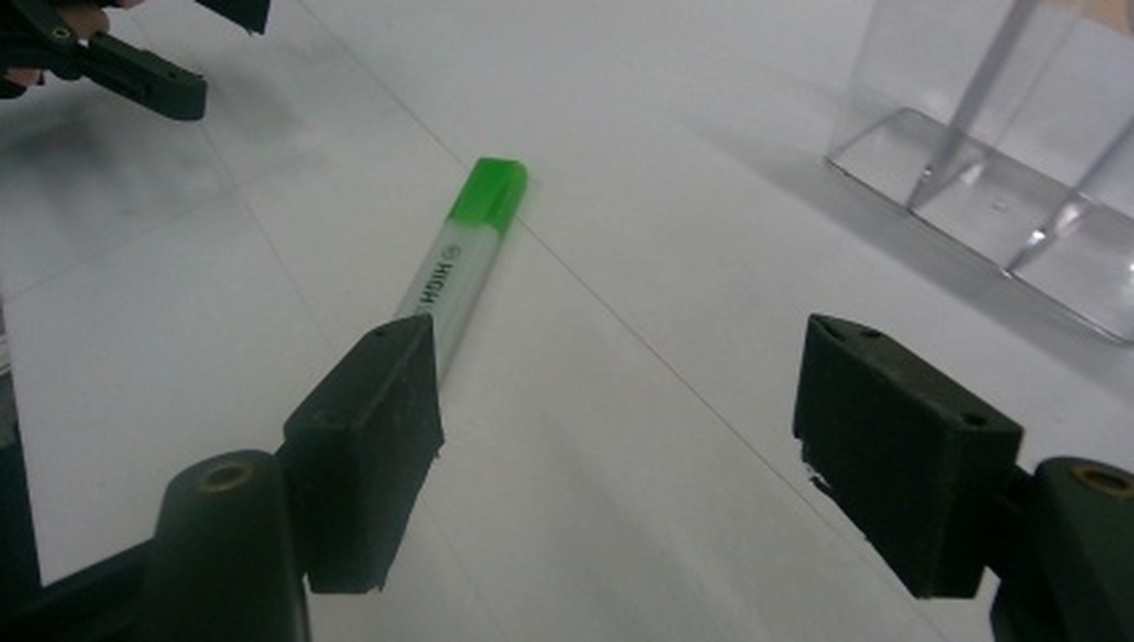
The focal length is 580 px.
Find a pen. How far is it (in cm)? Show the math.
Pixel: (461, 260)
Edge pixels: (431, 251), (487, 276)
Size in pixels = √((487 − 431)² + (276 − 251)²) = 61 px
Physical size ≈ 2.4 cm
Distance = focal length × physical size / size in pixels = 580 × 2.4 / 61 = 22.8 cm
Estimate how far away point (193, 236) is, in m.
0.26
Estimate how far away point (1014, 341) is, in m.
0.20
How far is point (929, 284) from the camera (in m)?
0.21
